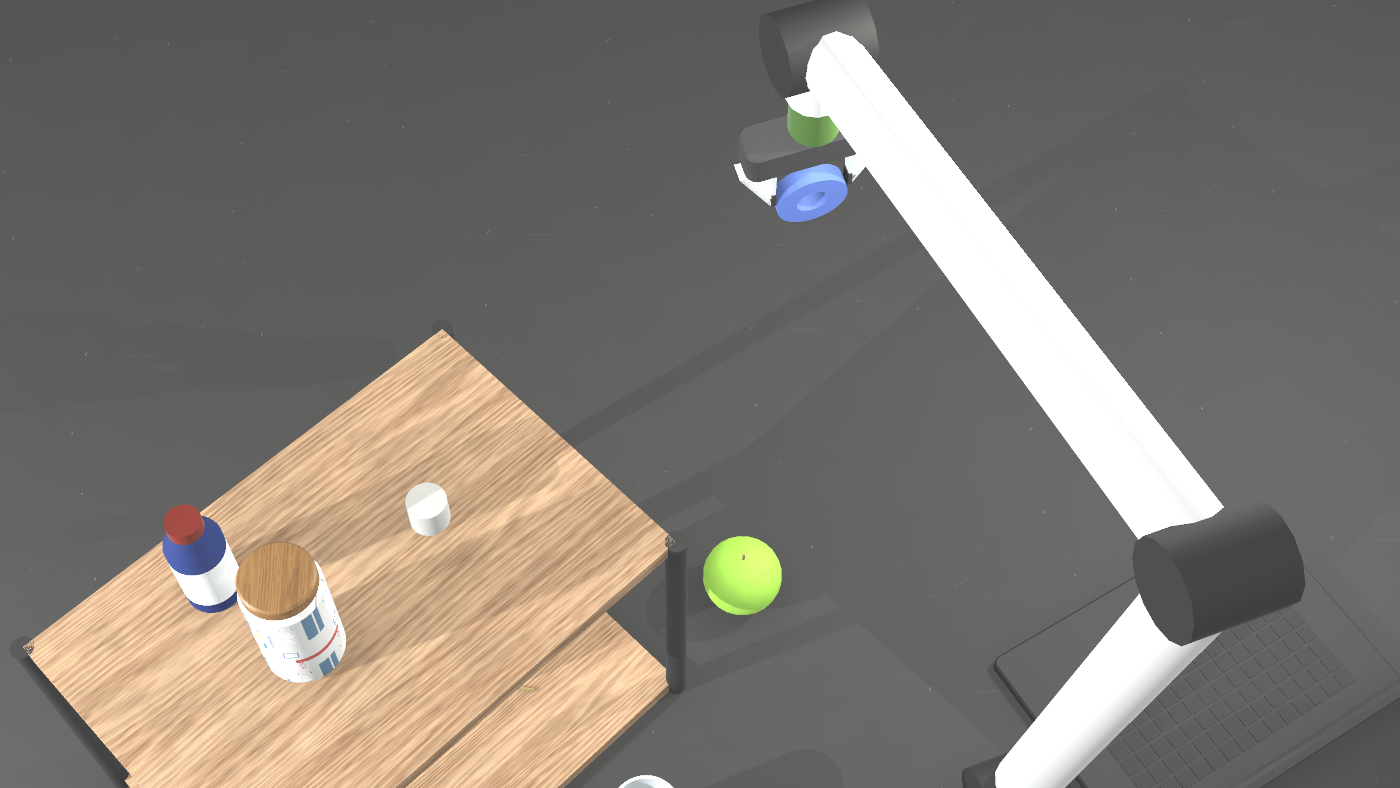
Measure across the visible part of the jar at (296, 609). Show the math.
Actual span ~ 6.5 cm
Opposite edges: (250, 628), (330, 596)
Span in the image = sqrt((330 - 250)**2 + (628 - 596)**2) = 86 px
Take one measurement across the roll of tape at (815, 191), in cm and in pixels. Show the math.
Actual span ~ 6.9 cm
Opposite edges: (776, 203), (845, 183)
Span in the image = sqrt((845 - 776)**2 + (203 - 183)**2) = 72 px
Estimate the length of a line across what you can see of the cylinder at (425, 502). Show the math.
Actual span ~ 4.6 cm
Opposite edges: (421, 483), (434, 534)
Span in the image = sqrt((434 - 421)**2 + (534 - 483)**2) = 53 px
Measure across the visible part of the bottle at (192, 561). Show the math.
Actual span ~ 4.7 cm
Opposite edges: (173, 571), (227, 544)
Span in the image = sqrt((227 - 173)**2 + (571 - 544)**2) = 60 px
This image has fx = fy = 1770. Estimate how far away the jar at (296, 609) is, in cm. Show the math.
Depth = focal length * actual span / span in the image = 1770 * 6.5 / 86 = 133.8 cm
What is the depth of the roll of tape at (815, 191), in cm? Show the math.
Depth = focal length * actual span / span in the image = 1770 * 6.9 / 72 = 169.6 cm
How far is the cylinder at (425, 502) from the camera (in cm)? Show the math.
Depth = focal length * actual span / span in the image = 1770 * 4.6 / 53 = 153.6 cm
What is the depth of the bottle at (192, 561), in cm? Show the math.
Depth = focal length * actual span / span in the image = 1770 * 4.7 / 60 = 138.7 cm
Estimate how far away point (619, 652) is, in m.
1.814
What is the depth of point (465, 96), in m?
2.230
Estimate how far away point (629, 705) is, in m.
1.783
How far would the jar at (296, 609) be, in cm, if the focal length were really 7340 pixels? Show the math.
Depth = focal length * actual span / span in the image = 7340 * 6.5 / 86 = 554.8 cm
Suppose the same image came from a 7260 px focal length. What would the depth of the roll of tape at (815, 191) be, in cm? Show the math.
Depth = focal length * actual span / span in the image = 7260 * 6.9 / 72 = 695.8 cm
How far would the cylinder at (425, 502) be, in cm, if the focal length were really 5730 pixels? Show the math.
Depth = focal length * actual span / span in the image = 5730 * 4.6 / 53 = 497.3 cm
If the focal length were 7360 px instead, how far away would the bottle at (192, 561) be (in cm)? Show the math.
Depth = focal length * actual span / span in the image = 7360 * 4.7 / 60 = 576.5 cm
